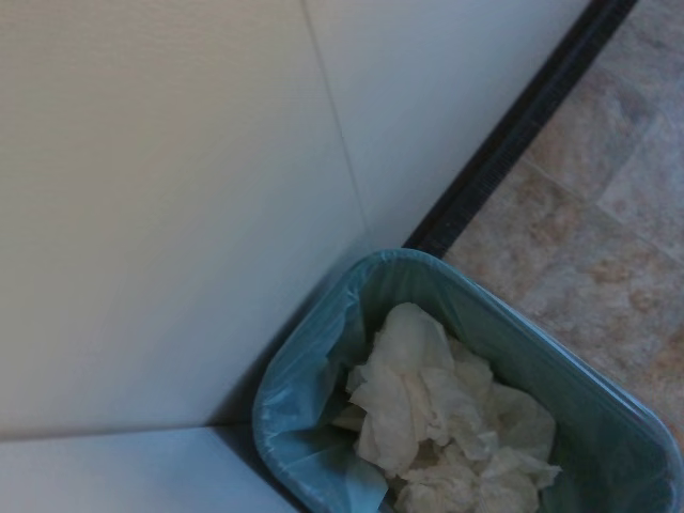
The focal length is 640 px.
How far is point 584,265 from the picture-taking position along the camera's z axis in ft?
3.290

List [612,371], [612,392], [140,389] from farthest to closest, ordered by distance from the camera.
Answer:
[612,371] → [612,392] → [140,389]

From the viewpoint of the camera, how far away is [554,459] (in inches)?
32.08

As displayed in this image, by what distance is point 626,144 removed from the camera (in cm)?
103.8

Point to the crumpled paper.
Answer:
(438, 429)

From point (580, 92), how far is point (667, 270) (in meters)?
0.319

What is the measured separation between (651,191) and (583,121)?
15.6 cm

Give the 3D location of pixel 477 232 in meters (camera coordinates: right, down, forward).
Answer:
(0.201, -0.045, 1.022)

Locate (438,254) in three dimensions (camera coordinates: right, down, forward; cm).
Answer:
(13.9, -0.9, 100.9)

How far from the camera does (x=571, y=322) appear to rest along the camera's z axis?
0.987 m

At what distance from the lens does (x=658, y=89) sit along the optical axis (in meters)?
1.055

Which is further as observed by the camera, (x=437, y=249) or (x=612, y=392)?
(x=437, y=249)

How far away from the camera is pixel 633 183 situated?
102.5 centimetres

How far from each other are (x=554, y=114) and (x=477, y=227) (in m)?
0.229

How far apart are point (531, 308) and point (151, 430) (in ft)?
2.170

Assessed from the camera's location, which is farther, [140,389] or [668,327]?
[668,327]

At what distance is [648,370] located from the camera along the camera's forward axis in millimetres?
966

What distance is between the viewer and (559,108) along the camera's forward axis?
105.9 centimetres
